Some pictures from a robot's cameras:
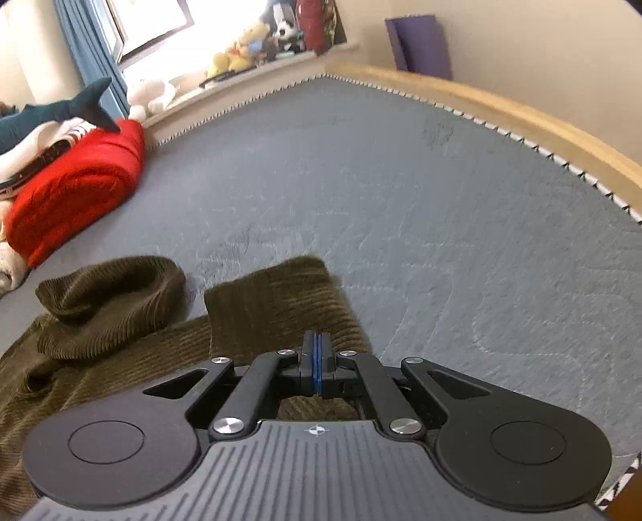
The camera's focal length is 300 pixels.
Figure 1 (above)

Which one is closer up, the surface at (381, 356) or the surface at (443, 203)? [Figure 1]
the surface at (381, 356)
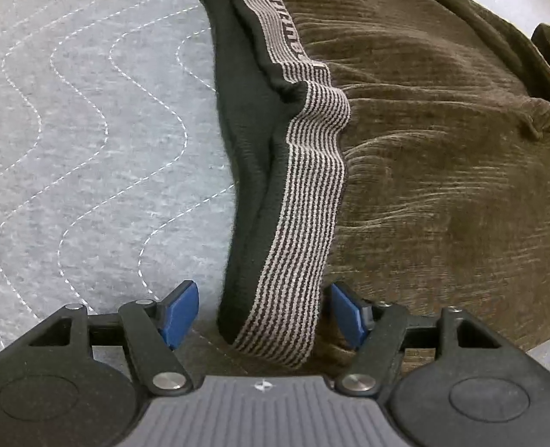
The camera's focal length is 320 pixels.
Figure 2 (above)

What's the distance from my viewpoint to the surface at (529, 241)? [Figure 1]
~28.1 cm
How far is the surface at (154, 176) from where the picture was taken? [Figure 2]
~18.5 cm
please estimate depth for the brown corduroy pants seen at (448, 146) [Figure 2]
~21.1 cm
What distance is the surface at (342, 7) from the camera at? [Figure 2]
~22.5 cm
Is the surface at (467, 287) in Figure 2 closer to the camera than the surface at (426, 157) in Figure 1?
yes
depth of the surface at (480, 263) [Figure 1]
~28.3 cm
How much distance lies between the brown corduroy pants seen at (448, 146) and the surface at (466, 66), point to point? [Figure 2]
~11.8 cm
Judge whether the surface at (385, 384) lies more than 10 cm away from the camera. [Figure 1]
no
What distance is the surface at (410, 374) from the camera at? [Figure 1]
~8.3 cm
